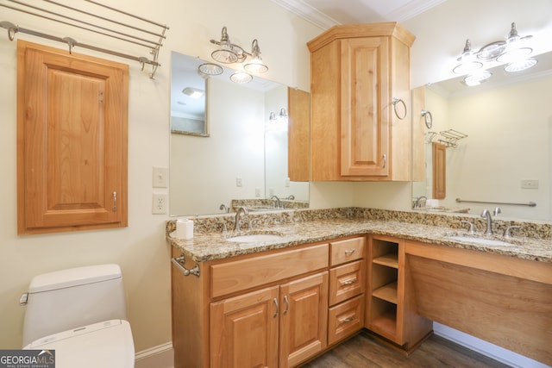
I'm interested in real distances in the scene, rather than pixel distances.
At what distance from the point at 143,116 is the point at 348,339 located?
208 cm

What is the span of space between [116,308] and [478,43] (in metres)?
2.86

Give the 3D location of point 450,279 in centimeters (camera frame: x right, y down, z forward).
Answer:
(110, 61, 162)

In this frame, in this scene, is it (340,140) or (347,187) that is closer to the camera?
(340,140)

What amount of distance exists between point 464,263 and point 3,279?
2.37 metres

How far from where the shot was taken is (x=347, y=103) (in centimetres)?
203

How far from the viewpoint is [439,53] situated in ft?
6.76

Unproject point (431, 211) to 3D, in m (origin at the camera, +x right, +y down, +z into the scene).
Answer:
(1.28, 0.23, 2.09)

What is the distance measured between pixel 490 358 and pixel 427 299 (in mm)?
579

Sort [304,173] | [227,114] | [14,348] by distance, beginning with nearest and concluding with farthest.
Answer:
[14,348] → [227,114] → [304,173]

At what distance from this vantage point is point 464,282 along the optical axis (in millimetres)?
1565

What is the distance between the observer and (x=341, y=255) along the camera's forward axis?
1.73 meters

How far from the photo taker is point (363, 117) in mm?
1998

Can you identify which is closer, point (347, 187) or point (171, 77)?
point (171, 77)

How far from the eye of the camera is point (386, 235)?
1.83 metres

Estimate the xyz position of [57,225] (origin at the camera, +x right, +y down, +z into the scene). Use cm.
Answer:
(-108, 21, 127)

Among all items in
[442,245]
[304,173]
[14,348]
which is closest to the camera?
[14,348]

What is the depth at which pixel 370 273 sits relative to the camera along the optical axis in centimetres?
191

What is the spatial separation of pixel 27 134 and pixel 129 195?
52 cm

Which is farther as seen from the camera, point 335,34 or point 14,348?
point 335,34

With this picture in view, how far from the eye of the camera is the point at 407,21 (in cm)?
224

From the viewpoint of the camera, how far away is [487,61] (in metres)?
1.82

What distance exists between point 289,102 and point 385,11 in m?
1.18
